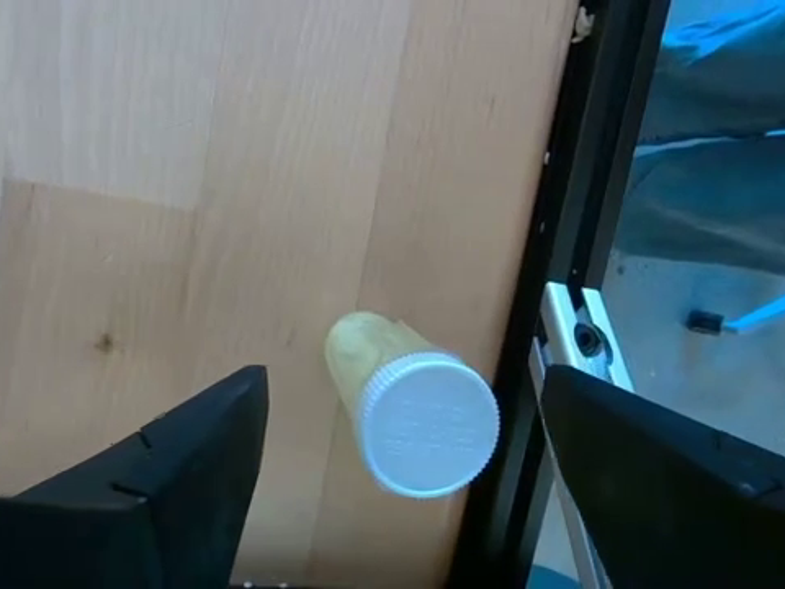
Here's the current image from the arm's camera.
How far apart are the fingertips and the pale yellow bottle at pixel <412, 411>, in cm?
1.4 cm

